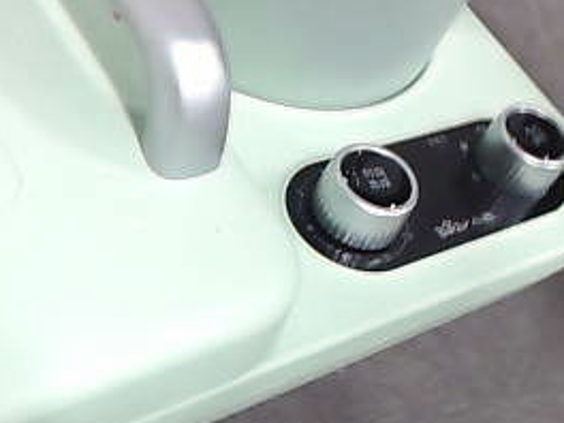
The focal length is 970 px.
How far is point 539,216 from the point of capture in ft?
1.244

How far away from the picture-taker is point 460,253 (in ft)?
1.155

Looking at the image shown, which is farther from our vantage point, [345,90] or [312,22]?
[345,90]

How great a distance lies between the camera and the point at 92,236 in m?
0.265

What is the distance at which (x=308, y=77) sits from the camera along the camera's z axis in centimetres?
36.5

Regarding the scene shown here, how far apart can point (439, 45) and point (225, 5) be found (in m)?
0.123

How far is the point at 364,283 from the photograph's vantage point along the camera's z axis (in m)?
0.328

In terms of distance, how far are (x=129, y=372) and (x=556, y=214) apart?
20.6 centimetres

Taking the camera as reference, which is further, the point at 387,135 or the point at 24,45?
the point at 387,135

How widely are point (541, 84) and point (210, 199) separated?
31.0 cm

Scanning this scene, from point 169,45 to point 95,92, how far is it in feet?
0.125

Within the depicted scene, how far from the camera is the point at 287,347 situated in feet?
0.982

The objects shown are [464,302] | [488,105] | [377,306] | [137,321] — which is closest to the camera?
[137,321]

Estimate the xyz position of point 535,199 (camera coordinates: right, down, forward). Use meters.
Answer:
(0.099, -0.004, 0.381)

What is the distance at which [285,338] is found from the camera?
0.301 meters

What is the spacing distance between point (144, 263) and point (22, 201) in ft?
0.120

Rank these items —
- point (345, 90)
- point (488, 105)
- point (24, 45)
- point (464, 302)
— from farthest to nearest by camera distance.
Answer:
1. point (488, 105)
2. point (345, 90)
3. point (464, 302)
4. point (24, 45)

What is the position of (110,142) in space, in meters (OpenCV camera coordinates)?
(-0.051, -0.020, 0.289)

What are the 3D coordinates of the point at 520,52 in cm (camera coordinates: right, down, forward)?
(13.3, -8.8, 55.5)

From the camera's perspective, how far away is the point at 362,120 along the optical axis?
1.255ft

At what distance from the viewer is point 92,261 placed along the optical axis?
0.260 meters

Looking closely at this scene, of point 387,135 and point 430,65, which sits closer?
point 387,135

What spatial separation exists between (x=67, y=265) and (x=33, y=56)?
77 millimetres
